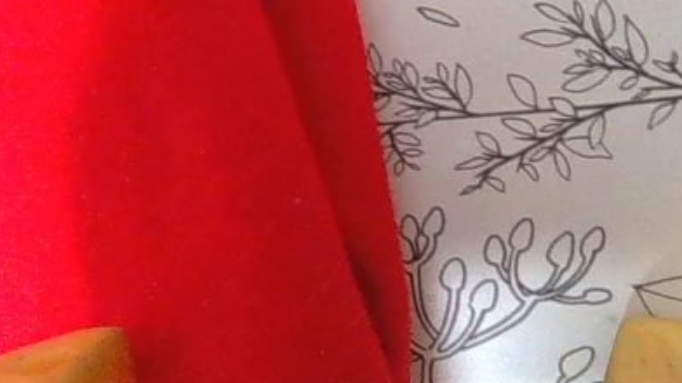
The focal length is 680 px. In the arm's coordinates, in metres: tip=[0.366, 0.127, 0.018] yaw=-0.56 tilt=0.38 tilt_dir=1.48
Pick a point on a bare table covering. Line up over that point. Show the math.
Bare table covering: at (644, 28)
Where the gripper would land: (379, 354)
Gap right in the image ~ 0.035 m
Gap up in the image ~ 0.044 m
Image right, in the arm's axes = (cos(yaw), sin(yaw)) = (cos(-0.56), sin(-0.56)) = (0.847, -0.531)
Image up, in the arm's axes = (-sin(yaw), cos(yaw)) = (0.531, 0.847)
Move = gap right * image right + gap up * image up = 0.035 * (0.847, -0.531) + 0.044 * (0.531, 0.847) = (0.053, 0.019) m
New position = tip + move = (0.366, 0.127) + (0.053, 0.019) = (0.419, 0.146) m
Distance to move = sqrt(0.053**2 + 0.019**2) = 0.056 m
Already lined up (within 0.02 m)? 0.056 >= 0.02, so no
